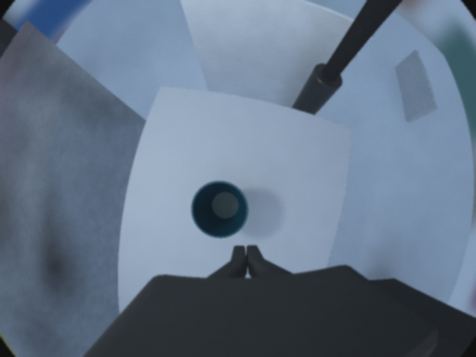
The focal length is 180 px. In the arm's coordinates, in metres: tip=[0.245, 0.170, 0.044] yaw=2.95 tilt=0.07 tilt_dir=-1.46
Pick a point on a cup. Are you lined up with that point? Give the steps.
Cup: at (219, 209)
Going straight down, the gripper lands at: (243, 225)
Offset right in the picture ~ -0.047 m
Offset up in the picture ~ 0.015 m
Picture right, in the arm's axes = (cos(yaw), sin(yaw)) = (cos(2.95), sin(2.95)) = (-0.982, 0.190)
Picture up, in the arm's axes = (-sin(yaw), cos(yaw)) = (-0.190, -0.982)
Move = offset right * picture right + offset up * picture up = -0.047 * (-0.982, 0.190) + 0.015 * (-0.190, -0.982) = (0.043, -0.024) m
Target = tip + move = (0.245, 0.170) + (0.043, -0.024) = (0.288, 0.146) m
Distance to move = sqrt(0.043**2 + (-0.024)**2) = 0.049 m
Lined up (within 0.02 m)? 0.049 >= 0.02, so no
